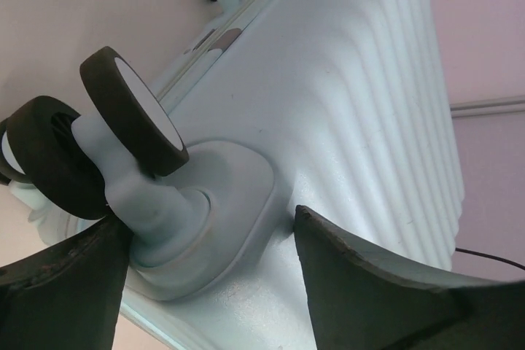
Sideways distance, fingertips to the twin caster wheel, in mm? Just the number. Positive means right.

-60

